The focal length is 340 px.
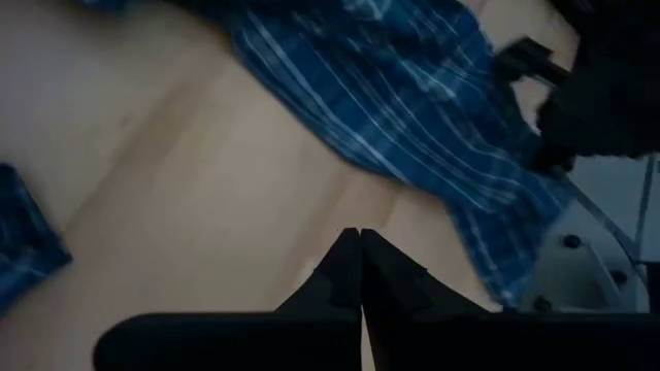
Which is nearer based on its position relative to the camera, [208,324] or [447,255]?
[208,324]

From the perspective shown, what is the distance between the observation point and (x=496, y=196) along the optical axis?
0.314 metres

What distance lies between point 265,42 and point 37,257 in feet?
0.611

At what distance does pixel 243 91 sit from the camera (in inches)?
9.34

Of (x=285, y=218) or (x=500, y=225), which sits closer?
(x=285, y=218)

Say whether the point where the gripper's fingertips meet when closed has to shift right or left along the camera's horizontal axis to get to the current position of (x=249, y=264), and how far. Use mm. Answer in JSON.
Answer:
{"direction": "left", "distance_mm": 66}

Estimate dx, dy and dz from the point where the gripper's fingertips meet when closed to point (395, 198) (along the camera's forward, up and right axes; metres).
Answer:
(0.168, 0.011, 0.042)

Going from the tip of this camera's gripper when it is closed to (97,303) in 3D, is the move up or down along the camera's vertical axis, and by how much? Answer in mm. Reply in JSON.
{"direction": "down", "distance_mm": 45}

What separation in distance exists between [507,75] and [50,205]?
35.0cm

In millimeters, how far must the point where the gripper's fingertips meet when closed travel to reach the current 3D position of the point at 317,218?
138

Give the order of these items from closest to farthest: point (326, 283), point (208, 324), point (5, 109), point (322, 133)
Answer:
point (208, 324)
point (326, 283)
point (5, 109)
point (322, 133)

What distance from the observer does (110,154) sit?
0.198m

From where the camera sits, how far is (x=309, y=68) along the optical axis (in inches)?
9.90

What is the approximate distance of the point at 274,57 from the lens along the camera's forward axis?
242 mm

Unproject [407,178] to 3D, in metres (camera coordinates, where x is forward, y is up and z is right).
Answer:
(0.274, 0.008, 0.062)

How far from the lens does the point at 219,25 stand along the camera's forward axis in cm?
23.7

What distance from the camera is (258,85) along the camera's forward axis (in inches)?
9.54

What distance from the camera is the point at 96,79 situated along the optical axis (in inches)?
7.89

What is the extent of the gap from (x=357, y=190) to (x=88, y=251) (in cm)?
17.9

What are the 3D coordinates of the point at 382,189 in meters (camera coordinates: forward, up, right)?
(0.274, 0.000, 0.040)

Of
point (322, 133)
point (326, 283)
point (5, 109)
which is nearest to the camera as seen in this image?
point (326, 283)

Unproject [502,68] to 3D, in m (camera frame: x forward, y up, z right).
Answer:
(0.294, 0.107, 0.151)

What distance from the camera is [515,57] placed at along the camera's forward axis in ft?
0.953

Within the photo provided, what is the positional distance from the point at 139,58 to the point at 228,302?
0.167 metres

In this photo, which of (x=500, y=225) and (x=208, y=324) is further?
(x=500, y=225)

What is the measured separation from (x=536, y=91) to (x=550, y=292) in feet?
5.097

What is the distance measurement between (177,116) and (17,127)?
3.21 inches
